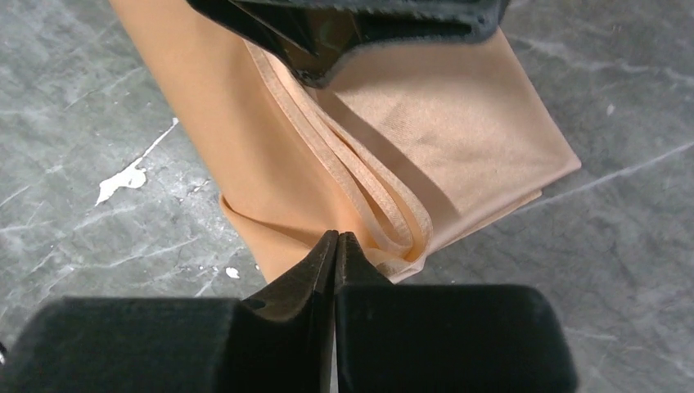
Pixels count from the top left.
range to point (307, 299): 7.8 centimetres
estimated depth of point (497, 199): 18.4 centimetres
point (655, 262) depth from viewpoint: 19.0 centimetres
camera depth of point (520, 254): 19.3 centimetres
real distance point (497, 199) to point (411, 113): 6.4 centimetres
